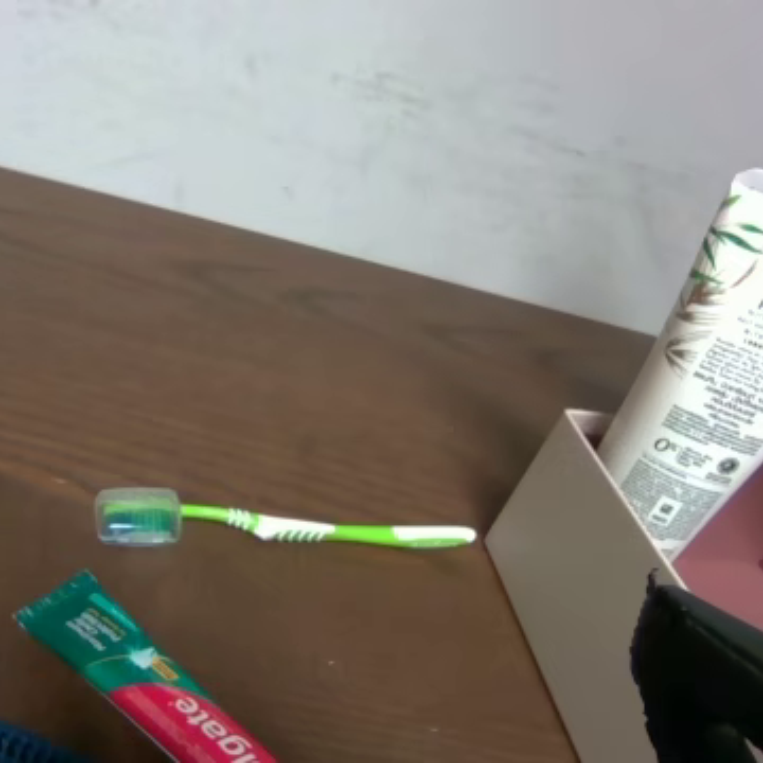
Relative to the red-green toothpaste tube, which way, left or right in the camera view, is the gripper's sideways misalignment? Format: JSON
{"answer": "right"}
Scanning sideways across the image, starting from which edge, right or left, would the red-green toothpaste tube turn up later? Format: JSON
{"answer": "right"}
